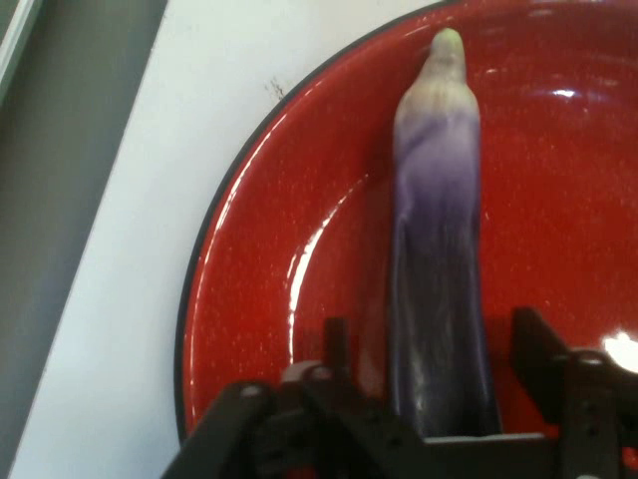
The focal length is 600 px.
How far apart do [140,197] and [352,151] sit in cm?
8.7

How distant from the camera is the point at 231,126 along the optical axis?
24.7 cm

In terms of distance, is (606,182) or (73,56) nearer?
(606,182)

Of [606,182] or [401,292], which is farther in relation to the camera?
[606,182]

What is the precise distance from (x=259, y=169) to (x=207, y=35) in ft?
0.28

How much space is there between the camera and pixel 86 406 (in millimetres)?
222

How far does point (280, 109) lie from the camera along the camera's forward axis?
0.706 feet

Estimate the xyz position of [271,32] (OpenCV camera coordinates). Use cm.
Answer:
(-2.0, -8.8, 25.8)

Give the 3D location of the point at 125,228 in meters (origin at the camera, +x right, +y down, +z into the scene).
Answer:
(-0.077, -0.004, 0.239)

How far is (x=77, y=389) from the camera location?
0.22 m

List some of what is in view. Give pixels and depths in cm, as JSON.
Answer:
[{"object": "red plate", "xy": [250, 330], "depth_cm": 20.9}, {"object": "eggplant", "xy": [439, 258], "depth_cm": 19.2}]

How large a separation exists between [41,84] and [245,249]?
25.8 centimetres

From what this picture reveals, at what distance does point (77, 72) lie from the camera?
389 mm

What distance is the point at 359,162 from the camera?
23.0 centimetres

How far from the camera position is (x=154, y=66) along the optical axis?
0.26 m

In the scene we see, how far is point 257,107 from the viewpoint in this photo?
0.25 meters
